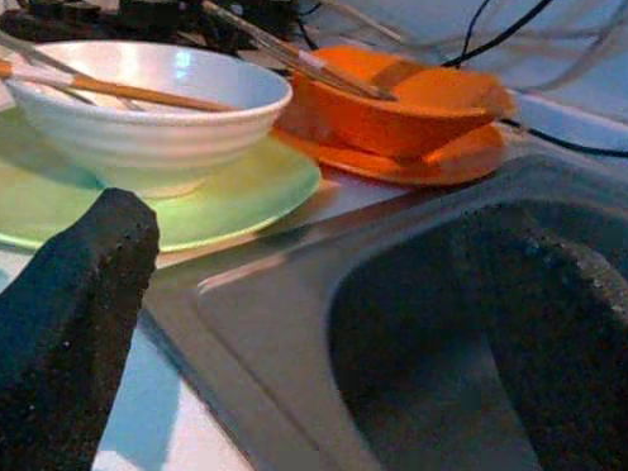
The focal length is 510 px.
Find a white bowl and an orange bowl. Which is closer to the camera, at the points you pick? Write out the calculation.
White bowl: pixel (156, 152), depth ≈ 24.6 cm
Orange bowl: pixel (375, 127), depth ≈ 36.7 cm
Comparison: 24.6 < 36.7
Answer: white bowl
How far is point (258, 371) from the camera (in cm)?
19.5
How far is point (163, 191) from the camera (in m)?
0.279
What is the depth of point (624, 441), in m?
0.062
